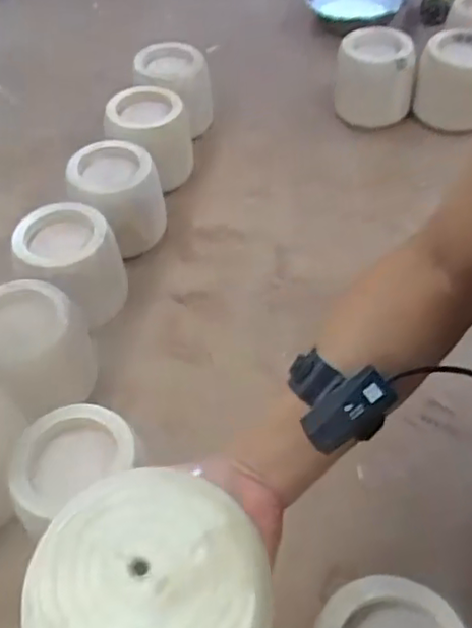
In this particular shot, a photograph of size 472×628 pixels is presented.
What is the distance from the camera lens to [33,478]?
609 mm

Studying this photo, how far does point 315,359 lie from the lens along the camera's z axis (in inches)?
19.99

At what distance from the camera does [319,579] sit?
67.4 cm

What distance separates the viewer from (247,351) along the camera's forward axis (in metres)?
0.816

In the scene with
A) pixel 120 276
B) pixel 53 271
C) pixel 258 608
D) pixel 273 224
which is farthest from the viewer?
pixel 273 224

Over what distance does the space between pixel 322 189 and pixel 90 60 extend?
0.606 m

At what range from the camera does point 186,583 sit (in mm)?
360

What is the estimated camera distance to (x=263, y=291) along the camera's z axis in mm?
892

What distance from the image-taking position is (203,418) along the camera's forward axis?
2.541 feet

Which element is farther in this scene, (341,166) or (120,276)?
(341,166)

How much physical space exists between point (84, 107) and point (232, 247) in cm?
49.6

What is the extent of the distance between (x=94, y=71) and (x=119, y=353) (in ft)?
2.296

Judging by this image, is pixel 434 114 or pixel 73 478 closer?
pixel 73 478

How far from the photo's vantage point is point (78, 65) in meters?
1.259

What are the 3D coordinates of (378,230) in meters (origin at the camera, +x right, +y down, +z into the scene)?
(0.207, -0.122, 0.929)

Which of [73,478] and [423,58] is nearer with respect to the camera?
[73,478]

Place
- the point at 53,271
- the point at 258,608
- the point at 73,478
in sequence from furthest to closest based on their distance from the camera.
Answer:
the point at 53,271, the point at 73,478, the point at 258,608

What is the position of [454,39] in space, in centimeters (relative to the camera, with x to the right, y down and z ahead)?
(34.7, -43.8, 100.6)

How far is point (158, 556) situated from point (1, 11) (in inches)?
46.11

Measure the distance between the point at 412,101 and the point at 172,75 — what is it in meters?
0.394

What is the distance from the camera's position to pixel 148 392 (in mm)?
821

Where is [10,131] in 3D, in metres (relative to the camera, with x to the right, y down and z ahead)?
(-0.405, -0.329, 1.142)

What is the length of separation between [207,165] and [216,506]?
74.7 centimetres
